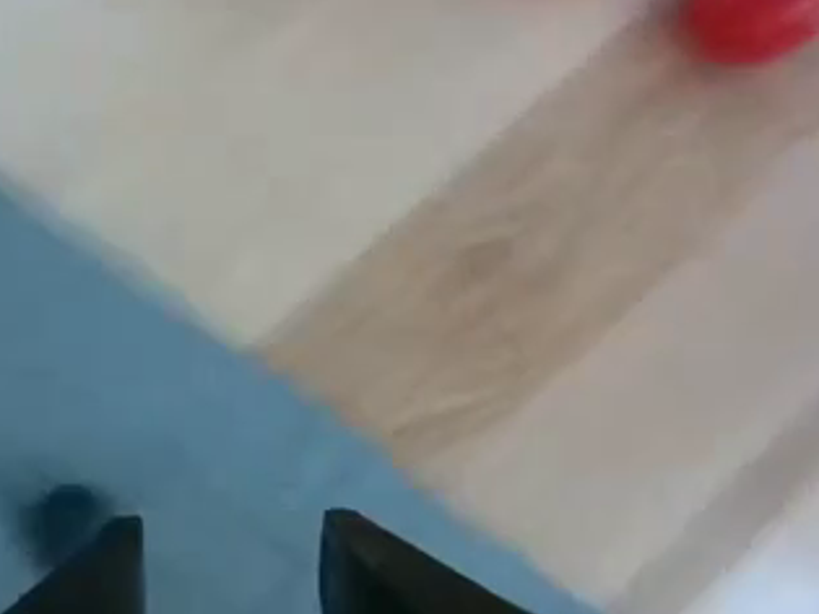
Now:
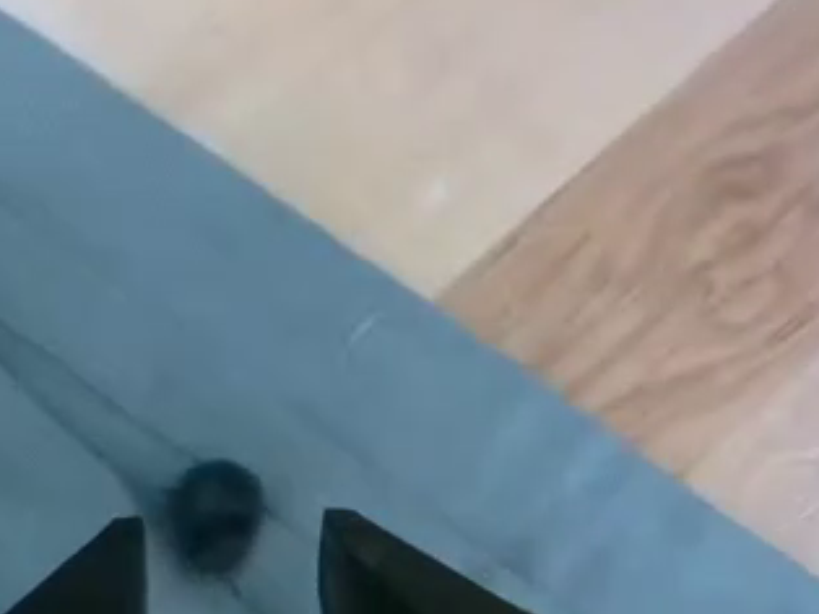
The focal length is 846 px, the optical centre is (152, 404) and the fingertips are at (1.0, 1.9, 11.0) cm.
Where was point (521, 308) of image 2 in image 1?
[318, 357]
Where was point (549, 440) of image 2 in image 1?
[342, 461]
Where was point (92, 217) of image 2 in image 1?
out of view
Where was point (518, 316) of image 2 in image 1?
[317, 363]
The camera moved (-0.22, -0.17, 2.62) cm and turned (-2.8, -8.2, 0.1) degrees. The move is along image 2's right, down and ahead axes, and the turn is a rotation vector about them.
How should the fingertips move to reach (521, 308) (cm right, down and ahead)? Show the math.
In image 1: (318, 357)
Lens distortion: small
With the camera's turn undone = (318, 357) rotated by (2.8, 8.2, -0.1) degrees = (449, 312)
Shift in x = 449 − 521 = -72 px
Pixels from centre = 449 − 152 = 297 px
Depth = (focal length × move right − pixels from centre × move ahead) / shift = (846 × (-0.22) − 297 × 2.62) / (-72) = (-186.12 − 778.14) / (-72) = -964.26 / (-72) = 13.4 cm
Right of the camera = (x − centre x) × depth / focal length = (521 − 152) × 13.4 / 846 = 5.8 cm
Down from the camera = (y − centre y) × depth / focal length = (308 − 404) × 13.4 / 846 = -1.5 cm
Offset = (right, down, depth) − fingertips = (5.8, -1.5, 13.4) − (1.0, 1.9, 11.0) = (4.8, -3.4, 2.4) cm
Between the fingers? no
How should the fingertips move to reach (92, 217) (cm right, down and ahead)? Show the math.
In image 1: out of view, so can't triangulate
Depth by eye ≈ 12.2 cm
Right of the camera = (x − centre x) × depth / focal length = (92 − 152) × 12.2 / 846 = -0.9 cm
Down from the camera = (y − centre y) × depth / focal length = (217 − 404) × 12.2 / 846 = -2.7 cm
Offset = (right, down, depth) − fingertips = (-0.9, -2.7, 12.2) − (1.0, 1.9, 11.0) = (-1.9, -4.6, 1.2) cm
Between the fingers? no
